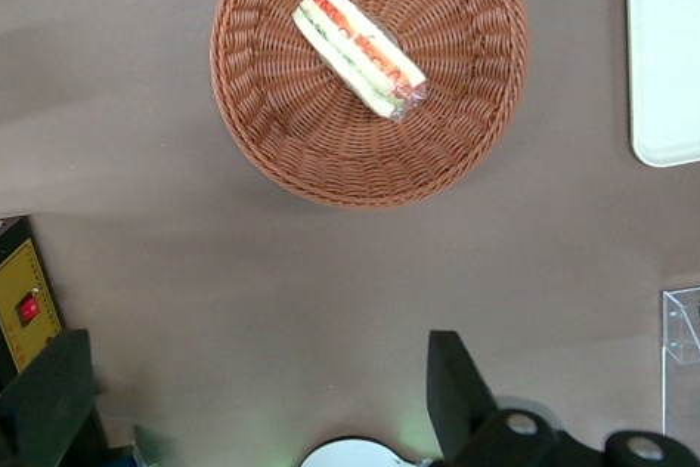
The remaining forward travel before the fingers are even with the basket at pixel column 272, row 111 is 17 inches.
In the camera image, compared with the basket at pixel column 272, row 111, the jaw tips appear lower.
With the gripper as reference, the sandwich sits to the right.
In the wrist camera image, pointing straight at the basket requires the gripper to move up.
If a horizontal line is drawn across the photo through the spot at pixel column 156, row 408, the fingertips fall above it.
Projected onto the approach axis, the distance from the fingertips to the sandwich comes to 13 inches.
